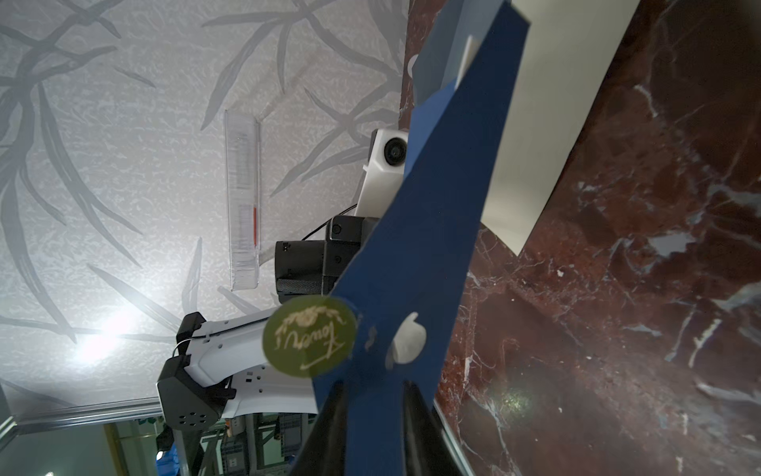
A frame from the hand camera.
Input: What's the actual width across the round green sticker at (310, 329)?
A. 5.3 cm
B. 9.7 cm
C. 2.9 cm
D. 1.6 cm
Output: C
